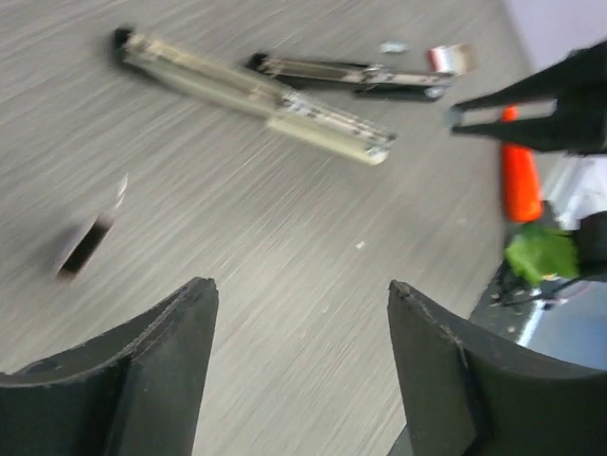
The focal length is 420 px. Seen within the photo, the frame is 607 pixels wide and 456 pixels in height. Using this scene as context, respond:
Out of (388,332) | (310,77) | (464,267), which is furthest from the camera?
(464,267)

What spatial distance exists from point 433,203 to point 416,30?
223mm

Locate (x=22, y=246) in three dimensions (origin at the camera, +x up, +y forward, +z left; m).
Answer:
(-0.012, 0.276, 0.186)

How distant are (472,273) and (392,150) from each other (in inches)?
8.15

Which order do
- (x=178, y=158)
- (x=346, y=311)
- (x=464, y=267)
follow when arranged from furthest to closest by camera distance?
(x=464, y=267) > (x=346, y=311) > (x=178, y=158)

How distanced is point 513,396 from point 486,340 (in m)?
0.03

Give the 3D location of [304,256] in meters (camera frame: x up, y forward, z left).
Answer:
(-0.027, 0.402, -0.001)

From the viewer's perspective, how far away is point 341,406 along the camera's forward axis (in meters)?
0.41

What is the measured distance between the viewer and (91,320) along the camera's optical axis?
0.966ft

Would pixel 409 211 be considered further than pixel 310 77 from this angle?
Yes

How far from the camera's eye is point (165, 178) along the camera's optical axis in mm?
334

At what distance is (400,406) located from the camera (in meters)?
0.46

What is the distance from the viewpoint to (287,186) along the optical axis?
1.309 feet

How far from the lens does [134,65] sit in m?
0.33

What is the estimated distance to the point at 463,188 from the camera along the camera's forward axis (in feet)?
1.83

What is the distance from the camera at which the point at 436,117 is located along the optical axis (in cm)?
54.0

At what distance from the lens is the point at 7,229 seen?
273mm

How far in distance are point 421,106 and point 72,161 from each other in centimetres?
40.0

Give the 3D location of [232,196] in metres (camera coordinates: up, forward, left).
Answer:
(0.027, 0.366, 0.062)

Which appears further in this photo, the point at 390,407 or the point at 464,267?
the point at 464,267

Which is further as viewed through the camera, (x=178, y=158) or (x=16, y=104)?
(x=178, y=158)

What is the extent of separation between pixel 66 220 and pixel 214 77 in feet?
0.56

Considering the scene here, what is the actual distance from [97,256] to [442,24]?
1.711 feet
